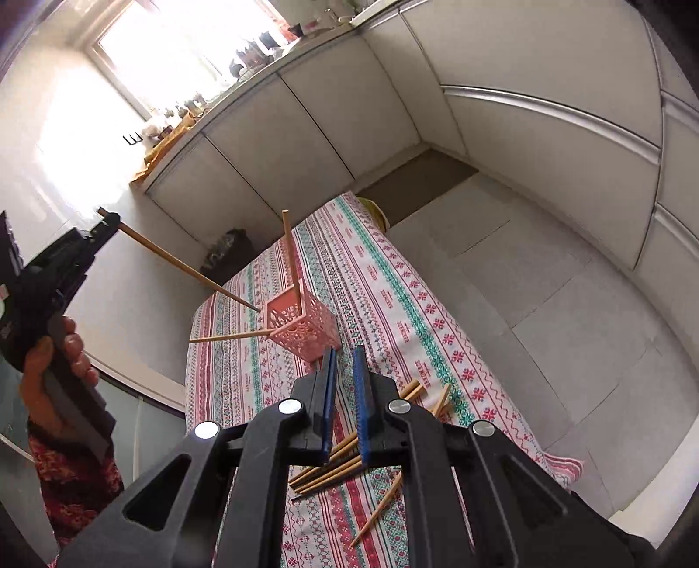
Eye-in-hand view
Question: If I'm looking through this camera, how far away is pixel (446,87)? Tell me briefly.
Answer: Somewhere near 634 mm.

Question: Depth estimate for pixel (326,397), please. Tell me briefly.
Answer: Looks like 89 mm.

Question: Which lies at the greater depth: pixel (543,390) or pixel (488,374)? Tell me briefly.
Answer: Pixel (543,390), I'd say.

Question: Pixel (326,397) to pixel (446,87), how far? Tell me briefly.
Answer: Best guess: 932 mm.

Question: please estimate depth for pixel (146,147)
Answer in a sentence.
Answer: It's roughly 1074 mm from the lens.

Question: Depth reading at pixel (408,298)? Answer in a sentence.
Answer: That's 393 mm.

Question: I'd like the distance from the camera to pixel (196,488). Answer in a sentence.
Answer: Pixel (196,488) sits about 43 mm away.

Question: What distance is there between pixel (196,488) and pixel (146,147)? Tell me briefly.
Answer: Best guess: 1744 mm.

